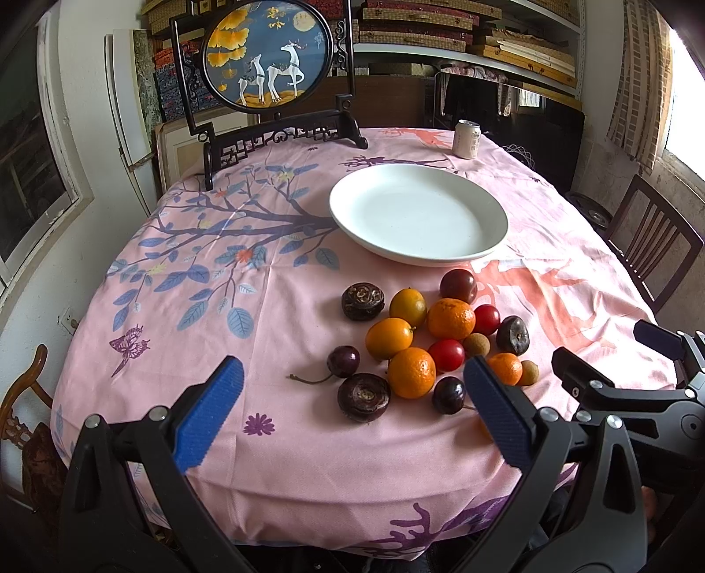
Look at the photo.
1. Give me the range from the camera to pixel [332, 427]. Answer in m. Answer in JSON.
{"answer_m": 0.187}
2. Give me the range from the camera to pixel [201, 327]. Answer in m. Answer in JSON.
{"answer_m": 0.254}
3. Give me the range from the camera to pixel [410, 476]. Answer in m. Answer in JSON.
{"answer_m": 0.151}
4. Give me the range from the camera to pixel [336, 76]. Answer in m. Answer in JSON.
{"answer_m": 1.016}
